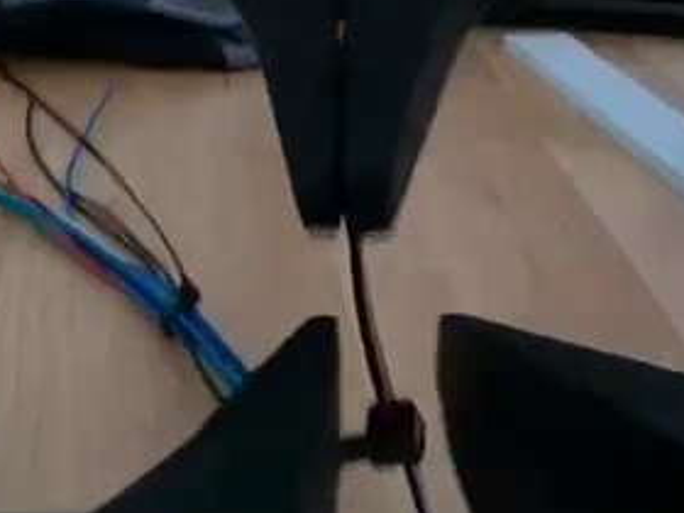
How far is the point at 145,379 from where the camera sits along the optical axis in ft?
0.86

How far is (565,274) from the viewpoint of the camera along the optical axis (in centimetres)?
33.7

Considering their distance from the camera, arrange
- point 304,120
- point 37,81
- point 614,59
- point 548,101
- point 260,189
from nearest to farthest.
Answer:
point 304,120 → point 260,189 → point 37,81 → point 548,101 → point 614,59

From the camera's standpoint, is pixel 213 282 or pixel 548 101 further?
pixel 548 101

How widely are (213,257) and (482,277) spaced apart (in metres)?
0.11

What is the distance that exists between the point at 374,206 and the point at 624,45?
1.795 feet

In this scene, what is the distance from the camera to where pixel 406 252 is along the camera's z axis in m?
0.34

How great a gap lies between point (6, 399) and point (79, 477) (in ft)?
0.13

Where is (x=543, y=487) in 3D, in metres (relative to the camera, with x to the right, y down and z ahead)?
(0.022, 0.025, 0.087)

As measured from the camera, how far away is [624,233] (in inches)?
14.52

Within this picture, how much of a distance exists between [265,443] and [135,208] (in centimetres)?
28.7

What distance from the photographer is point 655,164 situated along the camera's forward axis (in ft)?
1.38

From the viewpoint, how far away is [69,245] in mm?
315

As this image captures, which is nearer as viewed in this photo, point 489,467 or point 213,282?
point 489,467

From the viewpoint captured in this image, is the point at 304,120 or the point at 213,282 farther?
the point at 213,282

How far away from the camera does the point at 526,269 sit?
13.27 inches

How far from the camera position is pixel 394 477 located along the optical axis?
24.3 cm

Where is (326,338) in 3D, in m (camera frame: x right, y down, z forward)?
(-0.002, 0.010, 0.095)

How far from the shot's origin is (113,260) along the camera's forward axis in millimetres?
303

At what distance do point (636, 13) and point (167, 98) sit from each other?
1.211ft

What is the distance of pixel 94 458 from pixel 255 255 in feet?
0.37

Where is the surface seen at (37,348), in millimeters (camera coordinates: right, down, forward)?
(-103, 31, 267)

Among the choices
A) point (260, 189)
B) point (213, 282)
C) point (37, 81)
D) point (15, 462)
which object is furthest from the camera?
point (37, 81)
